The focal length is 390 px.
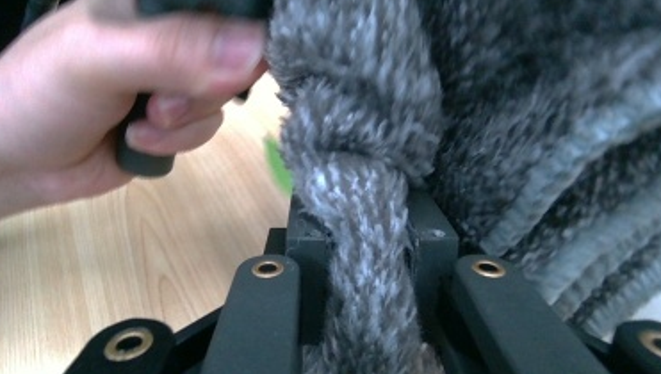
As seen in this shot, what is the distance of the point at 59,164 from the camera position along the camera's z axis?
0.152 meters

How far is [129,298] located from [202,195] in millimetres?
79

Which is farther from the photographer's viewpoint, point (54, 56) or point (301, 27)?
point (54, 56)

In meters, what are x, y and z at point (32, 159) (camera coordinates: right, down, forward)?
(-0.114, -0.011, 0.145)

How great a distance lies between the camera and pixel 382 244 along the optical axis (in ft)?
0.244

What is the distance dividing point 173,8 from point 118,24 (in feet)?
0.067

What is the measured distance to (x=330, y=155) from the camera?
0.271 feet

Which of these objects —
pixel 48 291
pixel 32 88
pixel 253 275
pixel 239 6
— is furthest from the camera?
pixel 48 291

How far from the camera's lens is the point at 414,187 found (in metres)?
0.094

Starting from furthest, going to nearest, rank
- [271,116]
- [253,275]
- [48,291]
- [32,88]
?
[271,116] → [48,291] → [32,88] → [253,275]

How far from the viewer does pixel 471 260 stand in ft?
0.245

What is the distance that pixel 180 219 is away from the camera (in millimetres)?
257

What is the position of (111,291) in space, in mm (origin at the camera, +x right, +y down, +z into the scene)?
(-133, 63, 232)

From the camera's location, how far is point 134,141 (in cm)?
15.2

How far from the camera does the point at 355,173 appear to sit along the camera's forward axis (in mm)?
80

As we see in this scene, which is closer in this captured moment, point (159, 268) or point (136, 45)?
point (136, 45)

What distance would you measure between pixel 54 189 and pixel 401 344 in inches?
6.33

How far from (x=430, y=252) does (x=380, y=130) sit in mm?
27

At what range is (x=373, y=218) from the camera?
0.249 ft

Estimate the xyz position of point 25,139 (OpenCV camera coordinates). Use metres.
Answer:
(-0.111, -0.017, 0.137)

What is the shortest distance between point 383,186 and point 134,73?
0.089m

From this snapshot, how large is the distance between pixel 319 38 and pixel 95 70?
0.268ft

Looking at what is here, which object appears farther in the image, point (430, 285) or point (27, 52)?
point (27, 52)
